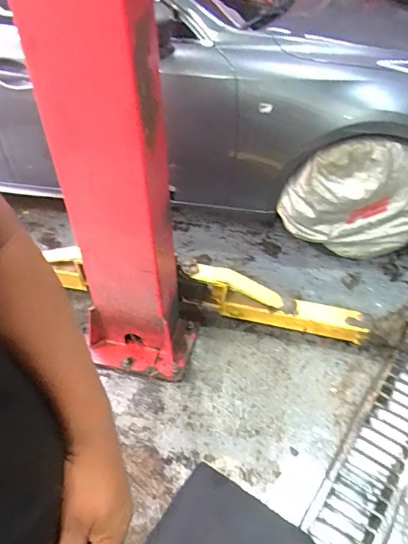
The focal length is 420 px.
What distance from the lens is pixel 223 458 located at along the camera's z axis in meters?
1.351

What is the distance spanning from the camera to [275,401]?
1502 mm

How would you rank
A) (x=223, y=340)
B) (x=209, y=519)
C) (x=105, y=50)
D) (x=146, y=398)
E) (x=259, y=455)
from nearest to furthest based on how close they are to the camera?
(x=105, y=50) → (x=209, y=519) → (x=259, y=455) → (x=146, y=398) → (x=223, y=340)

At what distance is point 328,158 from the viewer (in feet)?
6.030

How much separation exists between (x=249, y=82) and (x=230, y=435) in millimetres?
1371

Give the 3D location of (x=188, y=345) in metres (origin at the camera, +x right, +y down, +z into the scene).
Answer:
(-0.062, 0.290, 1.635)

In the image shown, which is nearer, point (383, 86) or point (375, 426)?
point (375, 426)

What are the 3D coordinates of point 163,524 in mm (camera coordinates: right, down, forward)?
(-116, 730, 1201)

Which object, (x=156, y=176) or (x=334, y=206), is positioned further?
(x=334, y=206)

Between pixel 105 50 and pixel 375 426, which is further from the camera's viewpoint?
pixel 375 426

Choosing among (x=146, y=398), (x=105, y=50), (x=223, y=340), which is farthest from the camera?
(x=223, y=340)

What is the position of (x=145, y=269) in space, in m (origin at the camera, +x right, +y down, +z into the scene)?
(-0.189, -0.008, 1.344)

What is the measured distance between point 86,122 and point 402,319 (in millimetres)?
1279

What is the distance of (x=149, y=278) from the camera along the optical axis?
137.4cm

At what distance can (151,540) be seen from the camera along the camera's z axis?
3.862 ft

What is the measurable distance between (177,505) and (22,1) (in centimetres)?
139.8

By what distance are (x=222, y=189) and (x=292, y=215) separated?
0.494 metres

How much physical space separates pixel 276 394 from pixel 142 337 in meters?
0.548

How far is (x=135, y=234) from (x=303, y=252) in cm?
114.9

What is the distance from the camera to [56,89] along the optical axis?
1080 mm

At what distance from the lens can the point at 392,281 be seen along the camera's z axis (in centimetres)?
194.7

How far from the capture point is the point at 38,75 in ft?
3.505

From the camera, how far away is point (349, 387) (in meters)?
1.533
